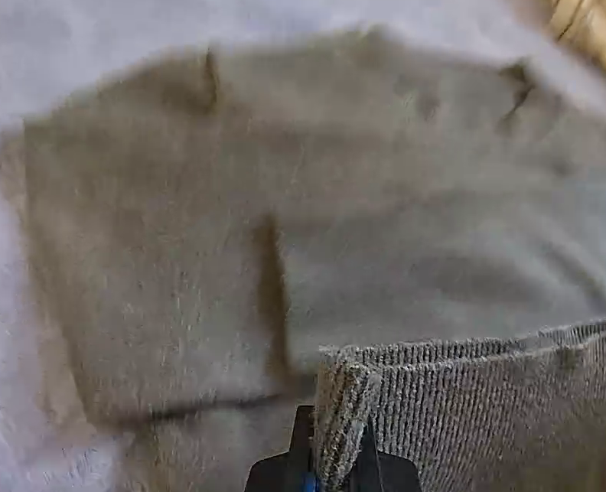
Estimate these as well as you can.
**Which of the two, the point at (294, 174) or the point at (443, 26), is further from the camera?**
The point at (443, 26)

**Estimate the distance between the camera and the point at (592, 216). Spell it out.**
Thirty centimetres

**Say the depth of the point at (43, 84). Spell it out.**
Twenty-three centimetres

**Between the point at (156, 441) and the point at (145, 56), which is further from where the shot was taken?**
The point at (145, 56)

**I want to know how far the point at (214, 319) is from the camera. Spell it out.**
Twenty centimetres

